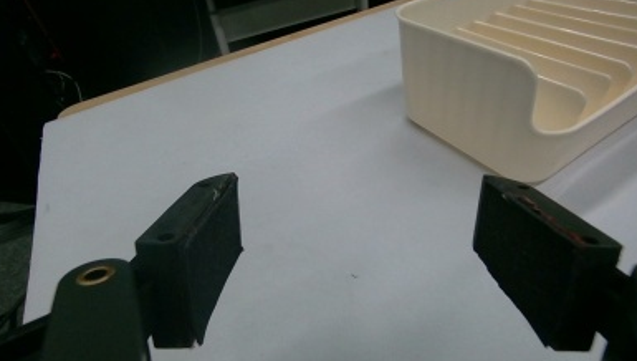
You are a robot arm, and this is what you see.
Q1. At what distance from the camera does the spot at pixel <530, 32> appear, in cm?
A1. 29.2 centimeters

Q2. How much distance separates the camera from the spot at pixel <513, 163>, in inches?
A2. 9.2 inches

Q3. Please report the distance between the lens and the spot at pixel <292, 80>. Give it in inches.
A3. 15.8 inches

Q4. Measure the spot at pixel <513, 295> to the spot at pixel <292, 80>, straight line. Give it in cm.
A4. 35.4 centimeters

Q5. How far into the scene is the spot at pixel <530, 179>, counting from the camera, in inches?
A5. 9.3 inches

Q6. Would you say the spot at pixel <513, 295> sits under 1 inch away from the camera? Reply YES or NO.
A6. NO

